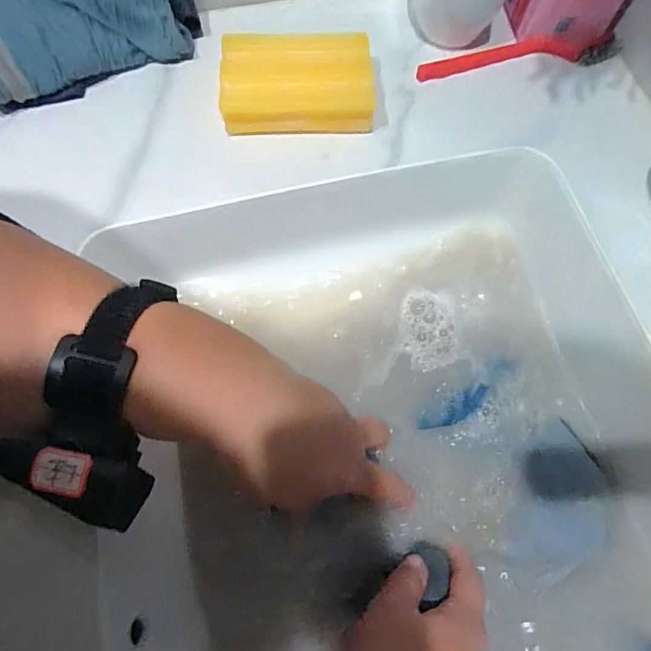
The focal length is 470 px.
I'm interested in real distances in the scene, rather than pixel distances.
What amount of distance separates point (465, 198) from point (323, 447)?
0.23 metres

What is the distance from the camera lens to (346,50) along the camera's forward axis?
33.1 cm

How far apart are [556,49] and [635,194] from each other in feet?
0.44

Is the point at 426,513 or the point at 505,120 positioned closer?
the point at 426,513

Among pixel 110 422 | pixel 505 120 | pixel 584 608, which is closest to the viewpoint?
pixel 110 422

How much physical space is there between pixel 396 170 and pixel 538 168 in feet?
0.34

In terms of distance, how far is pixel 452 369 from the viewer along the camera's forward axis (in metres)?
0.36

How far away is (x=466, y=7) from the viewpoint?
1.152ft

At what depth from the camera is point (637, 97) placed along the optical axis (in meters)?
0.36

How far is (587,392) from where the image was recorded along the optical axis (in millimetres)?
339

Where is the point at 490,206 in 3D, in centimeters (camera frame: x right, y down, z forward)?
(13.0, -9.4, 37.1)

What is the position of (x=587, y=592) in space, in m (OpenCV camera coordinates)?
(0.170, 0.173, 0.305)

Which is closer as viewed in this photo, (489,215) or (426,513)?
(426,513)

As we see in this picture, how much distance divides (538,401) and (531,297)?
8.3cm

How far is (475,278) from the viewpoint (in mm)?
378

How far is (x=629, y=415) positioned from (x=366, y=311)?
0.19 meters

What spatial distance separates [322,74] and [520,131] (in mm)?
154

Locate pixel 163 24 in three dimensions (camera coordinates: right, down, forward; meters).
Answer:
(-0.123, -0.229, 0.357)

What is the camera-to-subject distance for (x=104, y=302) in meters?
0.23

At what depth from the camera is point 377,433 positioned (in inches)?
12.33

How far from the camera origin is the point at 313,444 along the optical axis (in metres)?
0.24

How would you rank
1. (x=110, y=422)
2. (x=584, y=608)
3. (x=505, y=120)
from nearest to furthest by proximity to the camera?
(x=110, y=422) → (x=584, y=608) → (x=505, y=120)

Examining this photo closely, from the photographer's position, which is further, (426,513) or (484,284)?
(484,284)
